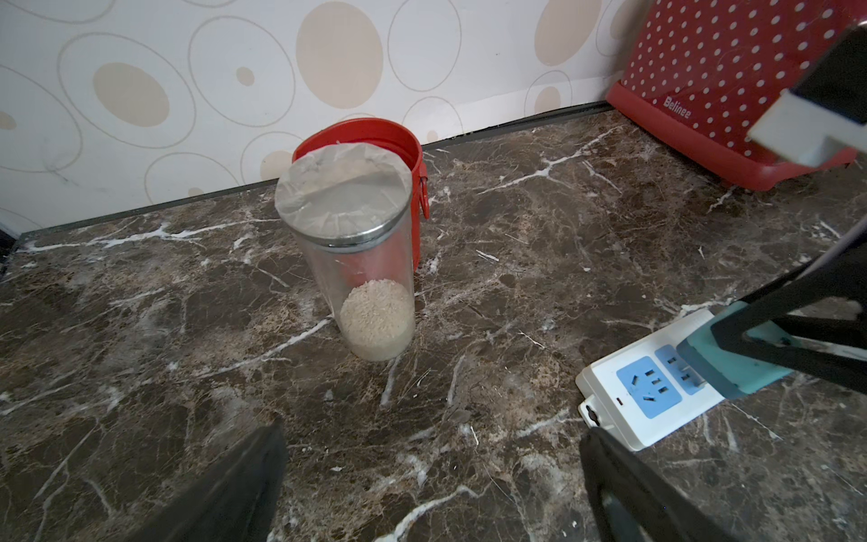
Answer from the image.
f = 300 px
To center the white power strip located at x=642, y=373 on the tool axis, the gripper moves 160 mm right and 80 mm down.
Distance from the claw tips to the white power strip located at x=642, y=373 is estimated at 210 mm.
